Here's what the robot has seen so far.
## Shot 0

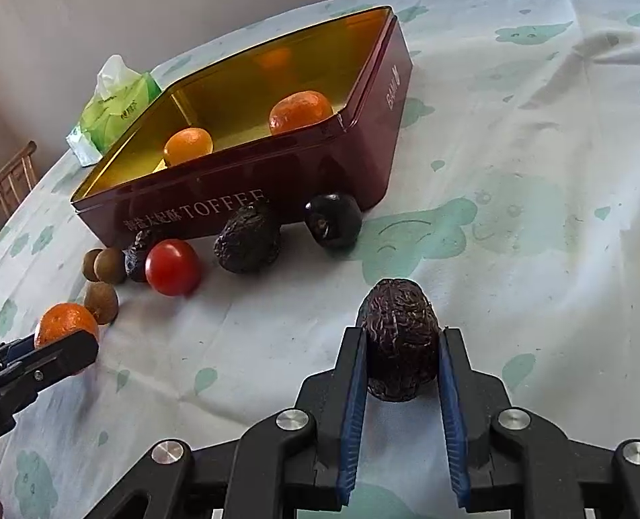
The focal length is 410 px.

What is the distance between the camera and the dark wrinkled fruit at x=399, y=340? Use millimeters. 113 mm
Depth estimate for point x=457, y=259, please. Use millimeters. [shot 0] 156 mm
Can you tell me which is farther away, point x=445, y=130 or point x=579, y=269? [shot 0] Point x=445, y=130
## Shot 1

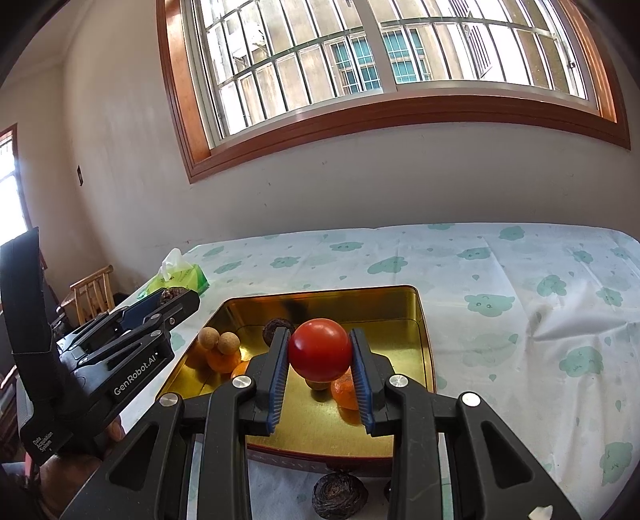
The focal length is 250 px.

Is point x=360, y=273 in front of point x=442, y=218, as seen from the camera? Yes
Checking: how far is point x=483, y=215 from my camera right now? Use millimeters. 510 mm
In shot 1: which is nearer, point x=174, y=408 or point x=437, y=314 Point x=174, y=408
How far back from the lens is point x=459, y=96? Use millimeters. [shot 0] 237 mm
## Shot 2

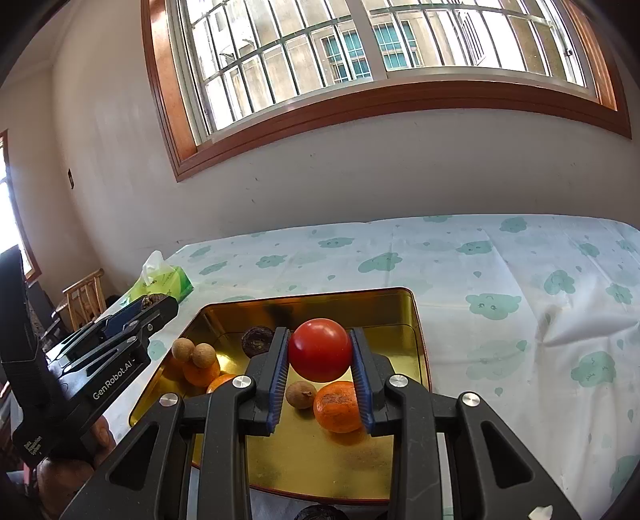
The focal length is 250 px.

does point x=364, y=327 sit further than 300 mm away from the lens No
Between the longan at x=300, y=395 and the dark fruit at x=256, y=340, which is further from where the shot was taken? The dark fruit
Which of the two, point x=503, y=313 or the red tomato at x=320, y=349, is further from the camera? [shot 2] Point x=503, y=313
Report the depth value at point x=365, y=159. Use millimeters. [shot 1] 572 mm
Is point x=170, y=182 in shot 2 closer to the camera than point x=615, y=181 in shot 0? No
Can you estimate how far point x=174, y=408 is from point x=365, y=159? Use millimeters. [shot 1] 631 mm
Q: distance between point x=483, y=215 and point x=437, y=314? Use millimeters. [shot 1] 413 mm
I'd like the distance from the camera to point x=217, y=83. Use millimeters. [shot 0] 367 mm
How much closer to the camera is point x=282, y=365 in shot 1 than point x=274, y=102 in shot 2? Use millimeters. 640 mm
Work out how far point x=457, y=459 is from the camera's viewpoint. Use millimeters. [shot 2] 49 mm
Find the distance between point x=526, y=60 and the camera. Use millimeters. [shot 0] 236 mm
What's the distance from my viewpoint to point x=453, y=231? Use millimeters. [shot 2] 380 mm
